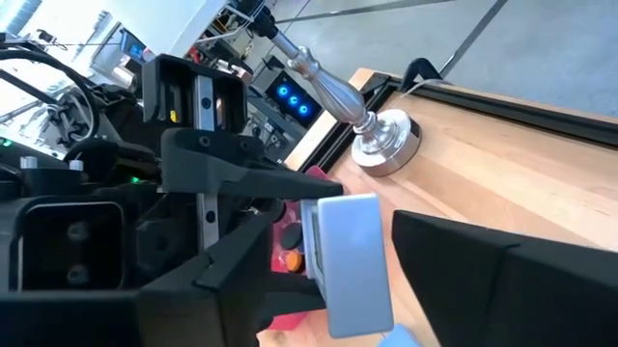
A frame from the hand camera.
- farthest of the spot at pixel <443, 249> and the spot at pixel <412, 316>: The spot at pixel <412, 316>
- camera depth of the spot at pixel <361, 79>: 790 millimeters
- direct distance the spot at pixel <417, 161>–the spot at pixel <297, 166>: 343 millimeters
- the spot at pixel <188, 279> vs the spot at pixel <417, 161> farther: The spot at pixel <417, 161>
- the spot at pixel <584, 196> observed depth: 330 millimeters
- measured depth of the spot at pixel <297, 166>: 795 millimeters
